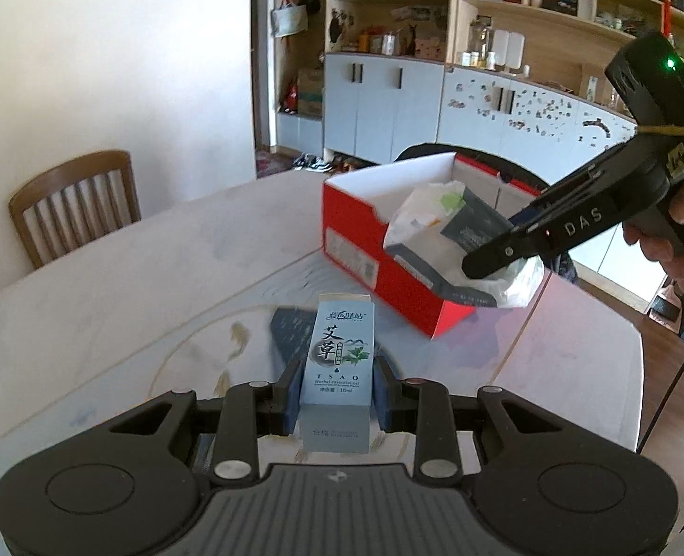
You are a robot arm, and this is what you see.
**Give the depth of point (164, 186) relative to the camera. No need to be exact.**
115 centimeters

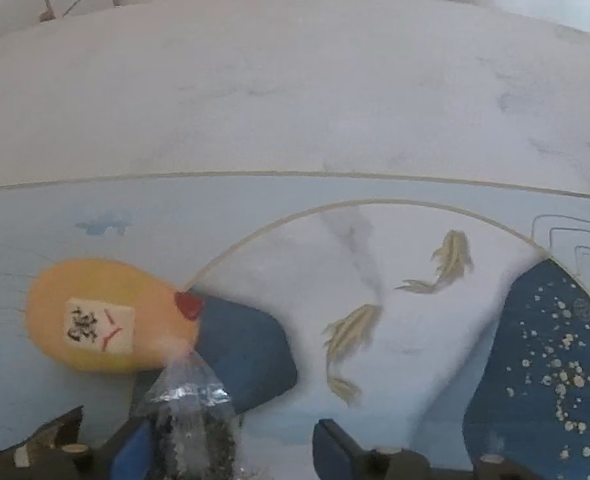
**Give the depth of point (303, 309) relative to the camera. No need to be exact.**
22 centimeters

